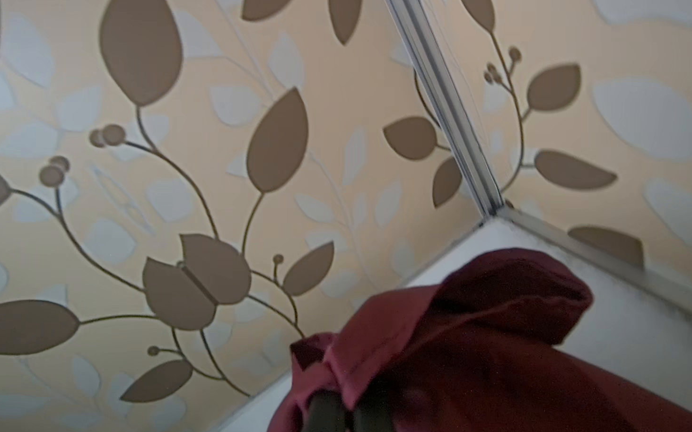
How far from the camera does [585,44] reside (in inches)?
10.16

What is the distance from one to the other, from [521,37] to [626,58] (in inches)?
3.96

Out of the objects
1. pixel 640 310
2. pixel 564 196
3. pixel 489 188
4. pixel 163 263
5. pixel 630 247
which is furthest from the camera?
pixel 489 188

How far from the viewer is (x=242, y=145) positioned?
1.544 feet

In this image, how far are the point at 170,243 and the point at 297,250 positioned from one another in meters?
0.195

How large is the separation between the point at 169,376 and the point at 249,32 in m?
0.534

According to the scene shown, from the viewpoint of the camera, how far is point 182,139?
44.7cm

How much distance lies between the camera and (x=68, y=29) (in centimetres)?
37.5

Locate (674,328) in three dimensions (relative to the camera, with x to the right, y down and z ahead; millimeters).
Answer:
(293, 93, 294)

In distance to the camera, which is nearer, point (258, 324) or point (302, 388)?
point (302, 388)

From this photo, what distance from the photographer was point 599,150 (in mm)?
311

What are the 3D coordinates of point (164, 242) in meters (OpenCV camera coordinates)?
(-0.274, 0.035, 0.487)

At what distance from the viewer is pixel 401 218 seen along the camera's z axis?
57.8 cm

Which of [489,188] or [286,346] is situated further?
[286,346]

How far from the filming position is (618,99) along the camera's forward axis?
262 mm

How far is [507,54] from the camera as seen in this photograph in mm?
342

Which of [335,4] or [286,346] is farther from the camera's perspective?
[286,346]

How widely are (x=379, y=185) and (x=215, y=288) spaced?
1.026 feet

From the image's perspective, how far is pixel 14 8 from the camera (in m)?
0.357

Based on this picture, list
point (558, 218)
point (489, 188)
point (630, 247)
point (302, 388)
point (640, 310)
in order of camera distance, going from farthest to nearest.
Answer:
point (489, 188), point (558, 218), point (630, 247), point (640, 310), point (302, 388)

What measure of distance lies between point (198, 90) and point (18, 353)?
44.5 cm

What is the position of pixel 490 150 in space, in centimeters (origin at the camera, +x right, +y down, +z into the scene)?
(22.6, -9.8, 49.2)

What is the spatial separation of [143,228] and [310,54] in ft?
1.134
